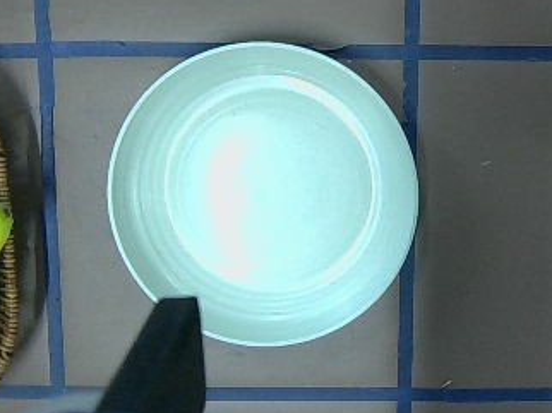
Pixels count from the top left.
In this picture, how far from the camera is the plate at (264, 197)? A rough figure will do. -> Approx. 21 in
By how much, and which way, is the plate off to the side of the gripper? A rough figure will do. -> Left by 4 in
